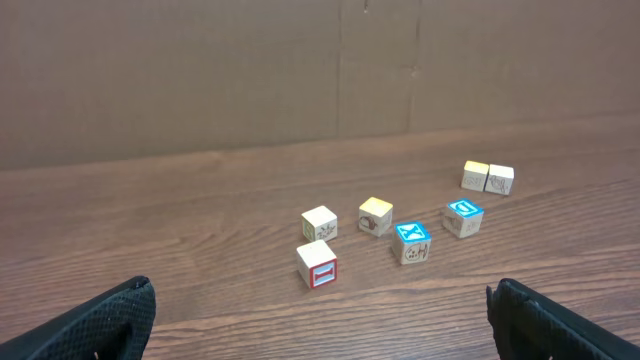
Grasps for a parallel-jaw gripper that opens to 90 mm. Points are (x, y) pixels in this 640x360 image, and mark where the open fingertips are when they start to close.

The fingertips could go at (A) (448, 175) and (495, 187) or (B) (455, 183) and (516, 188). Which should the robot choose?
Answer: B

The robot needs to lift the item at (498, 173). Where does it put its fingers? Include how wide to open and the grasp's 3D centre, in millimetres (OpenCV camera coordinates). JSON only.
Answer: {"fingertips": [[454, 180], [517, 188]], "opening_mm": 83, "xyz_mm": [233, 5, 461]}

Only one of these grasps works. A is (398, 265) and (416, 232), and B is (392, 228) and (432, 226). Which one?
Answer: A

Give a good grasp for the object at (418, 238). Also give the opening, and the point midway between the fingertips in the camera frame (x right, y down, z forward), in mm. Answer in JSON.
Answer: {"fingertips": [[385, 251], [431, 244]], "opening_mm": 53, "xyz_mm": [94, 72, 350]}

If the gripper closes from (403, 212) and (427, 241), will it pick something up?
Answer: No

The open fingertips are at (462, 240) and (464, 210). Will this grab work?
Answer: Yes

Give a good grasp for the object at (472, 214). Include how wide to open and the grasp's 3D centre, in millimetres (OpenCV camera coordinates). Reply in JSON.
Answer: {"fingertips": [[441, 238], [486, 215]], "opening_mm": 79, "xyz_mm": [168, 53, 379]}

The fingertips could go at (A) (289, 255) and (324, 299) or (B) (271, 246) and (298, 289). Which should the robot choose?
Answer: A

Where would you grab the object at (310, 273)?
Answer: [[292, 280], [338, 261]]

